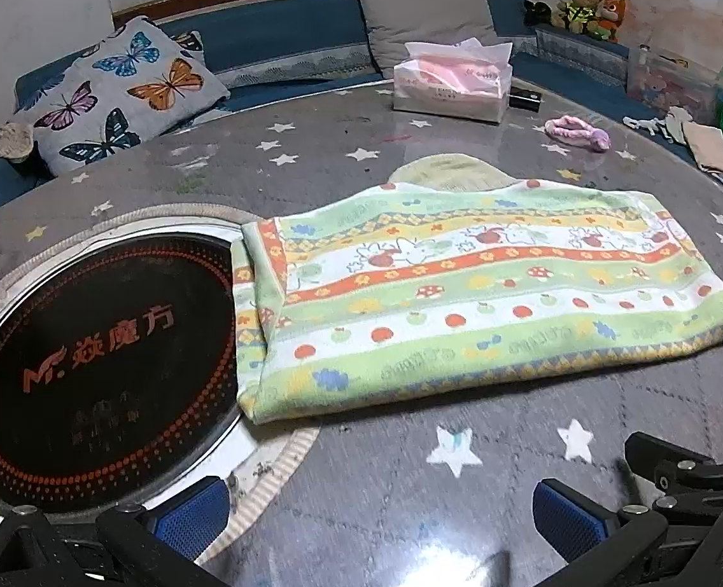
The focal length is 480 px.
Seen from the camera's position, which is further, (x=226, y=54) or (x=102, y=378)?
(x=226, y=54)

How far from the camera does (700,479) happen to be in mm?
118

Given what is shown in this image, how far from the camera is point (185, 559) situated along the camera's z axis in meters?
0.07

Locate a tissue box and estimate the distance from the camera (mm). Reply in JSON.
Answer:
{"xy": [452, 82], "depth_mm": 474}

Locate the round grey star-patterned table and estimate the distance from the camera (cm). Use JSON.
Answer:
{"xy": [379, 493], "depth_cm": 18.4}

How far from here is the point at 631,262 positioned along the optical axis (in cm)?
26.9

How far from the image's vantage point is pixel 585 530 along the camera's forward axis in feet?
0.31

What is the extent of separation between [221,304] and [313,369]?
10.8 centimetres

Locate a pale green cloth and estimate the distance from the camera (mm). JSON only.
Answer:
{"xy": [449, 172], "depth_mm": 346}

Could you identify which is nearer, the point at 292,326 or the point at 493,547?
the point at 493,547

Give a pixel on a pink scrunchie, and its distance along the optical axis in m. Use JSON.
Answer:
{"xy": [576, 130], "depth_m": 0.441}

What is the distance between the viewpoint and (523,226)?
0.29 metres

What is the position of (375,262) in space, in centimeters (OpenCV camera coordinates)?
(0.8, -1.7, 26.4)

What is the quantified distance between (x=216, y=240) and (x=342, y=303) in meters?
0.14

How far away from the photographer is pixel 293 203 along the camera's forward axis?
362mm

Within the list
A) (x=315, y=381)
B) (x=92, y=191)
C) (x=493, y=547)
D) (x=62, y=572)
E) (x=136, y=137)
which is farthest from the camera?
(x=136, y=137)

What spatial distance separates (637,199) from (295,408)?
306 millimetres

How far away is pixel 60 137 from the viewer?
1.17m

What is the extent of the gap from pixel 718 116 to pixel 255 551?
1.96 metres

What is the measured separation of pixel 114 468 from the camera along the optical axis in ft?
0.65

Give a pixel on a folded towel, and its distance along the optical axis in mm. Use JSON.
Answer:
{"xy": [481, 289], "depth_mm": 238}

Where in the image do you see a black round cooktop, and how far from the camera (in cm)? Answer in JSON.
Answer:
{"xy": [93, 366], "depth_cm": 25.2}

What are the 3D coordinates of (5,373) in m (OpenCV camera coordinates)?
(-0.243, 0.043, 0.252)
